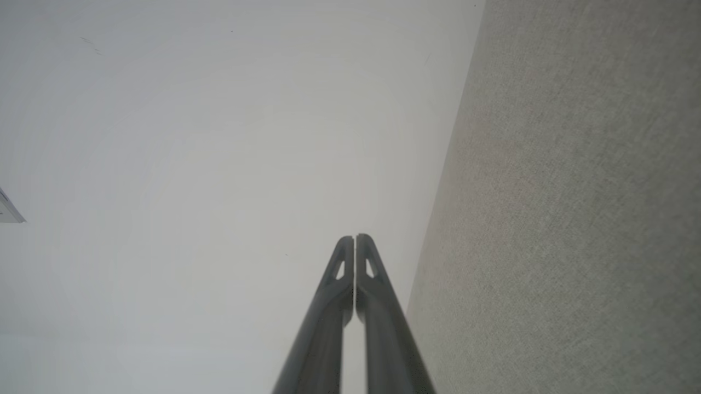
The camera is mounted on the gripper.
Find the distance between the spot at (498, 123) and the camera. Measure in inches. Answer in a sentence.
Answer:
From the viewpoint of this photo, the spot at (498, 123) is 10.6 inches away.
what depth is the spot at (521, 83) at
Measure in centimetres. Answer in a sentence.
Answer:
The z-distance from the camera to the spot at (521, 83) is 23.0 centimetres.
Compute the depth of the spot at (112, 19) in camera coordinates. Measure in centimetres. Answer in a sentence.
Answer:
The distance between the lens and the spot at (112, 19) is 43.2 centimetres.
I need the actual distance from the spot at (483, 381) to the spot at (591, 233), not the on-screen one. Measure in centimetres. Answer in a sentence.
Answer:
The spot at (591, 233) lies at a distance from the spot at (483, 381) of about 21.3 centimetres.
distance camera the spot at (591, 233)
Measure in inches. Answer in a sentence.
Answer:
From where the picture was taken, the spot at (591, 233) is about 6.2 inches away.
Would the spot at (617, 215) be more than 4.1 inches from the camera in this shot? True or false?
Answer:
True
